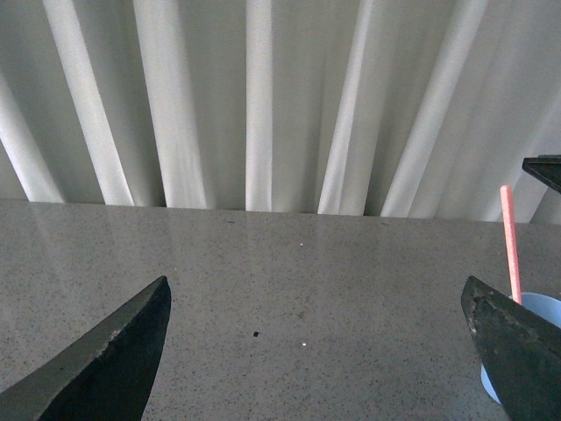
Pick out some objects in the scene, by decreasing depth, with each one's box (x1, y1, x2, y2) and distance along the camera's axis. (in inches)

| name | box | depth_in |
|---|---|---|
| white curtain | [0, 0, 561, 224] | 20.8 |
| blue cup | [481, 292, 561, 403] | 13.1 |

